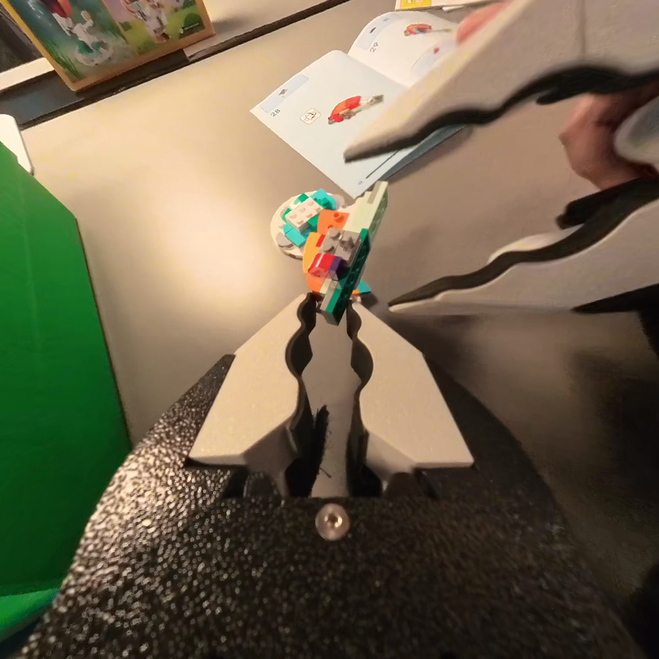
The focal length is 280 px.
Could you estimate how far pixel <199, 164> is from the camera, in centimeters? 26.4 cm.
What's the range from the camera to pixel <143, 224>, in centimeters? 23.9 cm.
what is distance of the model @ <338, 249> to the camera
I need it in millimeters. 130 mm.
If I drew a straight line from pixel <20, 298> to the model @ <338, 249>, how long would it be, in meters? 0.161 m.
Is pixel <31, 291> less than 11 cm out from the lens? Nope.
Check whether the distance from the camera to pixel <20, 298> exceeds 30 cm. Nope.
